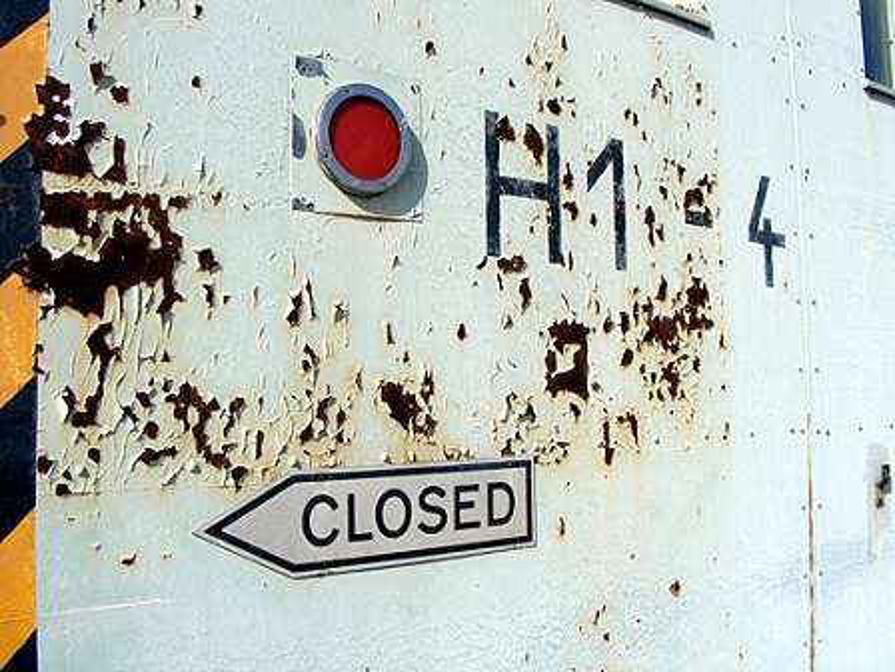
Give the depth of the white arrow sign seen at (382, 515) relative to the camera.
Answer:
about 122 centimeters
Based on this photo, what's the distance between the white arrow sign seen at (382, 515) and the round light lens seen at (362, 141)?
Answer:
about 33 centimeters
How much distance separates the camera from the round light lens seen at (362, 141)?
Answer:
about 124 centimeters
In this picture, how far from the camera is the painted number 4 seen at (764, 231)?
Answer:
about 158 centimeters
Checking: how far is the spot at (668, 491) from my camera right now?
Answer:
about 145 centimeters
